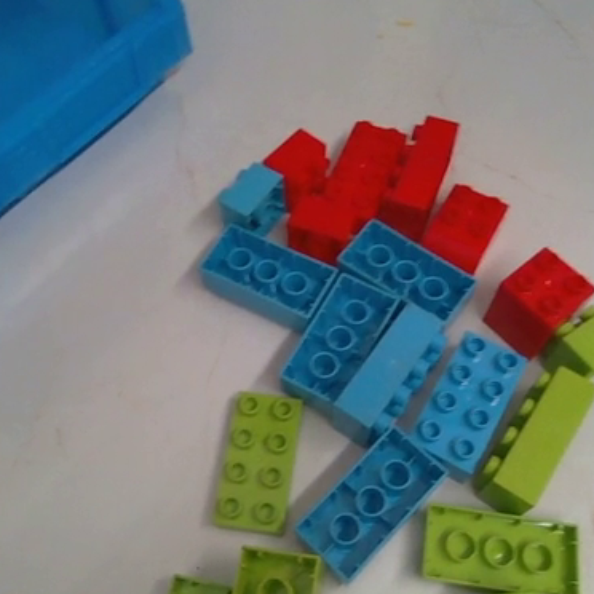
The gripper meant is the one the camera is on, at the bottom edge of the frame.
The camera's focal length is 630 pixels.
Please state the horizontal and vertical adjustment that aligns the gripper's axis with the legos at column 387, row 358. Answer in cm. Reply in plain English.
In the end effector's frame, pointing the fingers straight at the legos at column 387, row 358 calls for a shift of 4.4 centimeters right and 5.5 centimeters down.

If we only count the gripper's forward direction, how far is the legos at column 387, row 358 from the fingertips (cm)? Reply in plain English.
Ignoring sideways offset, the legos at column 387, row 358 is ahead of the fingertips along the tool axis by 18.5 centimeters.

